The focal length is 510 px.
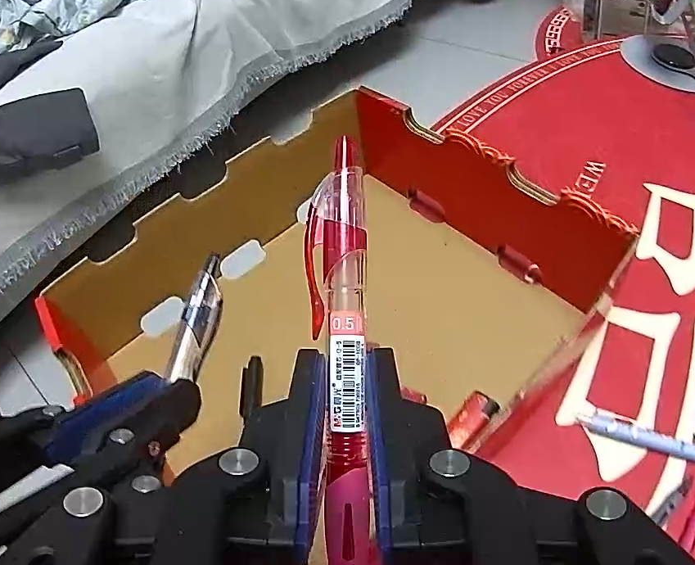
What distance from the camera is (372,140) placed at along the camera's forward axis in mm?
400

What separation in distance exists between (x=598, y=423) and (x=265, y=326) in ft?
0.77

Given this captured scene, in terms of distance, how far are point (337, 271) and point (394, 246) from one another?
25.6cm

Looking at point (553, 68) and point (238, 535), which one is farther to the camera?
point (553, 68)

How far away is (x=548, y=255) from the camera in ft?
1.04

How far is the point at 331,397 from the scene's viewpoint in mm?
117

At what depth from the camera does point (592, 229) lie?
0.27 metres

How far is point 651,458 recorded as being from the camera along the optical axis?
0.25 m

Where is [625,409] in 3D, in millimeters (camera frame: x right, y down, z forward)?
(174, 84, 276)

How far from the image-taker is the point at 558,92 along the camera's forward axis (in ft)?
1.60

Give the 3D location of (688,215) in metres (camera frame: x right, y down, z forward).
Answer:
(0.291, -0.050, 0.357)

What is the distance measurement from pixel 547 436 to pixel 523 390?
94 millimetres

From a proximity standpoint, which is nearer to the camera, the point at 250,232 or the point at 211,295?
the point at 211,295

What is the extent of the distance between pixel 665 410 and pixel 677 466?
0.04 metres

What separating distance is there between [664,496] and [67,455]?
0.30 metres

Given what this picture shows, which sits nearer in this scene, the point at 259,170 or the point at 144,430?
the point at 144,430

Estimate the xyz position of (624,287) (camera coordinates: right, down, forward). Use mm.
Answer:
(202, 8, 330)

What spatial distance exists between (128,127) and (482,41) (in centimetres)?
113.8

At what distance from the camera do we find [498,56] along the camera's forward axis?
1.36 m

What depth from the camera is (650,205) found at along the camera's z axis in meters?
0.37

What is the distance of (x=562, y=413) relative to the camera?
0.28 metres

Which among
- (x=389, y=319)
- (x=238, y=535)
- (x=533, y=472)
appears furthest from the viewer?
(x=389, y=319)

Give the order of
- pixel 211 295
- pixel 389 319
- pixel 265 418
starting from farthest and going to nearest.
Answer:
pixel 389 319 > pixel 211 295 > pixel 265 418
